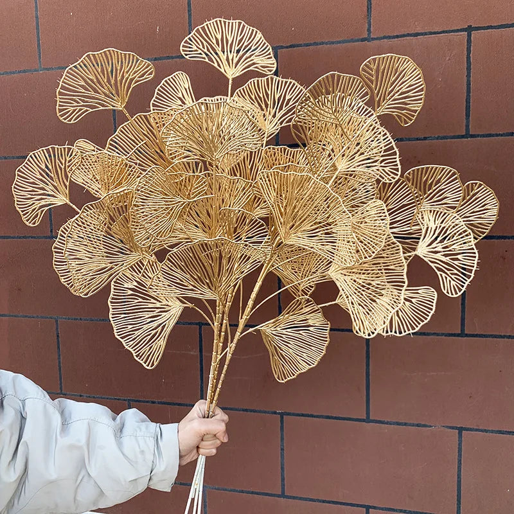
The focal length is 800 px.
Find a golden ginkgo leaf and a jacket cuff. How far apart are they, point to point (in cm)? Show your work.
Golden ginkgo leaf: pixel (142, 313), depth: about 119.6 cm
Jacket cuff: pixel (165, 457), depth: about 122.9 cm
Gap across the image: about 22.7 cm
Depth gap = 122.9 - 119.6 = 3.3 cm
Total distance = sqrt(gap across the image^2 + depth gap^2) = sqrt(22.7^2 + 3.3^2) = 22.9 cm
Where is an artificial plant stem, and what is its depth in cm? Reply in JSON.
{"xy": [243, 320], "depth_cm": 121.1}
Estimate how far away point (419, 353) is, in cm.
144.7
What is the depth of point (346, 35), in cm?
139.9
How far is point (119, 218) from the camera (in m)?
1.09
